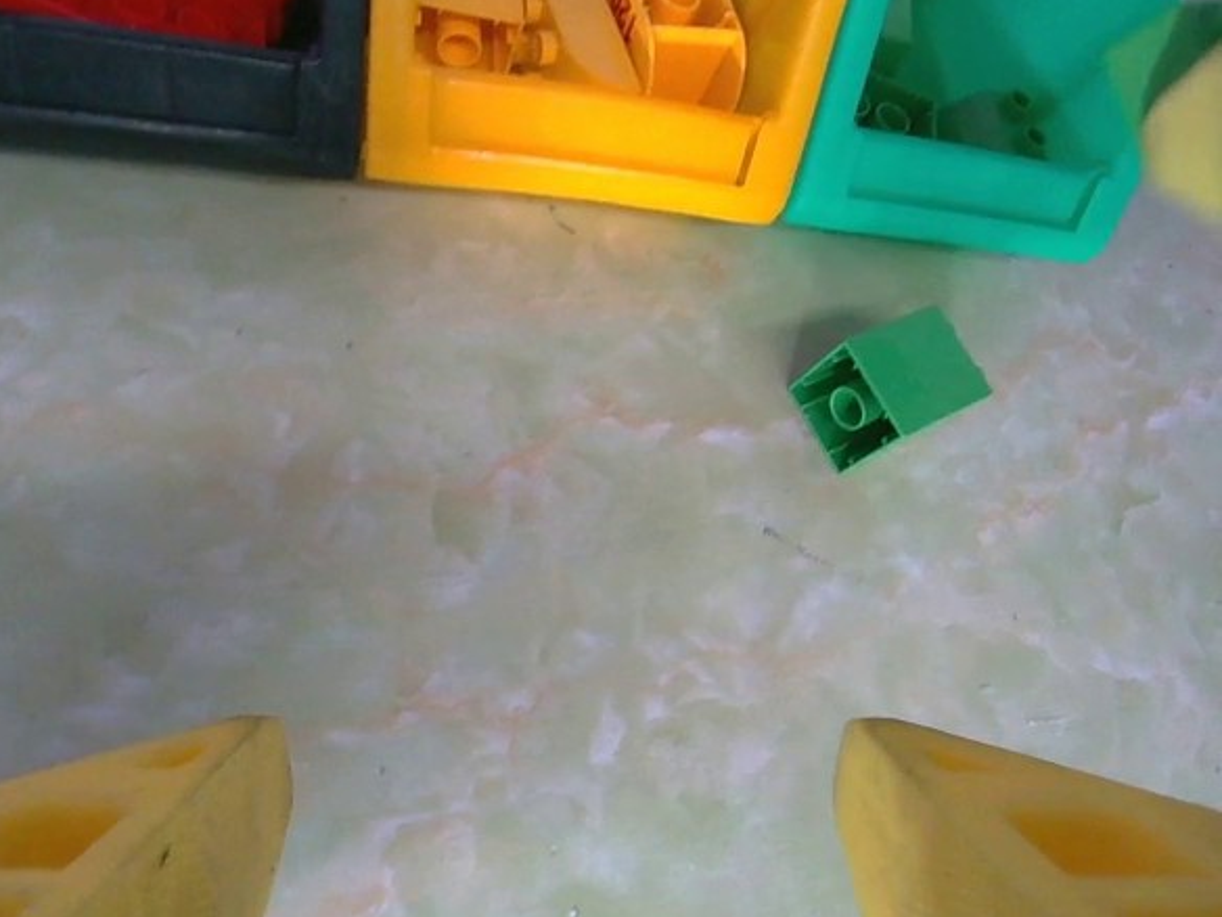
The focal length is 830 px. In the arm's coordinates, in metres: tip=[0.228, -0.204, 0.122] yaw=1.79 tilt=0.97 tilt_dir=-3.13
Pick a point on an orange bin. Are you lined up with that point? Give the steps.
Orange bin: pixel (620, 76)
Going straight down, the gripper lands at: (429, 763)
Gap right in the image ≈ 0.034 m
Gap up in the image ≈ 0.183 m
Image right, in the arm's axes = (cos(yaw), sin(yaw)) = (cos(1.79), sin(1.79)) = (-0.217, 0.976)
Image up, in the arm's axes = (-sin(yaw), cos(yaw)) = (-0.976, -0.217)
Move = gap right × image right + gap up × image up = 0.034 × (-0.217, 0.976) + 0.183 × (-0.976, -0.217) = (-0.186, -0.007) m
Goal = tip + move = (0.228, -0.204) + (-0.186, -0.007) = (0.042, -0.211) m
Distance to move = √((-0.186)² + (-0.007)²) = 0.186 m
Lined up (within 0.02 m)? 0.186 ≥ 0.02, so no
